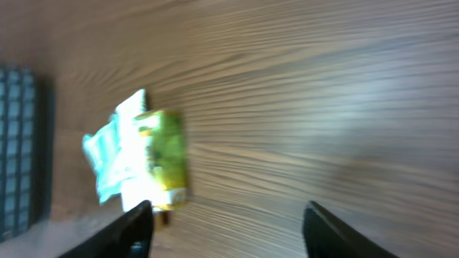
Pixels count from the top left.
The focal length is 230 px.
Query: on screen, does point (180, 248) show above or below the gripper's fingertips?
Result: Below.
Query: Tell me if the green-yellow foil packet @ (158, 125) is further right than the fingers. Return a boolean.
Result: false
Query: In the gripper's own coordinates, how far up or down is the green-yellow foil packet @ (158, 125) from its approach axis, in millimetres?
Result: 52 millimetres down.
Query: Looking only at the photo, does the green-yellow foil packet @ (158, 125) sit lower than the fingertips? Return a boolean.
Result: False.
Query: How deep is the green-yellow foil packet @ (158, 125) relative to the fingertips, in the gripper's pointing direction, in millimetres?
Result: About 206 millimetres.
